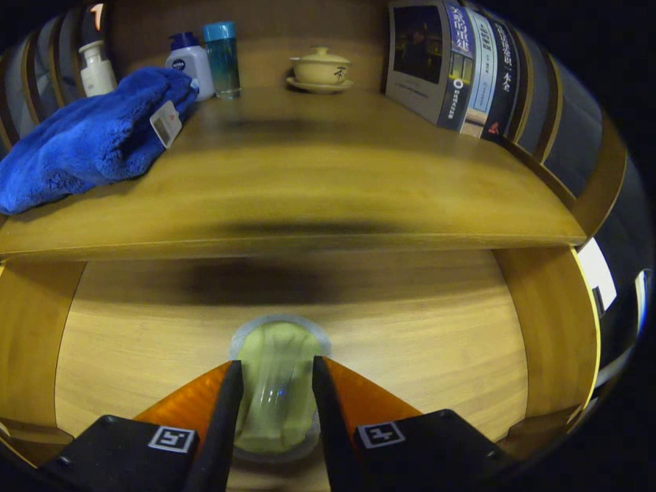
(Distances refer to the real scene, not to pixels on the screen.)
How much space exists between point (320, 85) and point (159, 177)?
25.0 cm

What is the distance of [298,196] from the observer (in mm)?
130

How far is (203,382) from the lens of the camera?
0.326 ft

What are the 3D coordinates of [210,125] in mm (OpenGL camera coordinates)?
(-102, 132, -198)

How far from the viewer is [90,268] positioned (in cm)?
19.9

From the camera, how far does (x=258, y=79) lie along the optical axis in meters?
0.31

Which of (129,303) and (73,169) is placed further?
(129,303)

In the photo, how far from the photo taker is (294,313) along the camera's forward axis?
206mm

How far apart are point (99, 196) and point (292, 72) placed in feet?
1.14

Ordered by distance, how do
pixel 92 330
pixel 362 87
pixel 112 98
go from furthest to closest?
pixel 362 87 > pixel 92 330 > pixel 112 98

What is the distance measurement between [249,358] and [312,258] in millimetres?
126

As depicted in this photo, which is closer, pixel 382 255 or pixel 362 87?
pixel 382 255

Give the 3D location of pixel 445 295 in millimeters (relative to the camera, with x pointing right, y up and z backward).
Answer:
(118, -52, -234)

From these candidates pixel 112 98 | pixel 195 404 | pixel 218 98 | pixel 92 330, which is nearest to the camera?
pixel 195 404

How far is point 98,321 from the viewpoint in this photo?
16.4cm

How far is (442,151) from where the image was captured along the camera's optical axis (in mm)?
195

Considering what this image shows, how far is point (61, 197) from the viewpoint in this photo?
11.2cm

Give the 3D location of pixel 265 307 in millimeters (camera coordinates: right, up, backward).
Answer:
(-51, -59, -206)

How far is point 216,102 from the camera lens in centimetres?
25.9

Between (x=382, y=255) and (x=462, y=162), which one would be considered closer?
(x=462, y=162)

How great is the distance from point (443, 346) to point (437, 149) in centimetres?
19.3

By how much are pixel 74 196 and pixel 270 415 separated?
224 mm

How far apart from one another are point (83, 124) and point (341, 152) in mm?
173
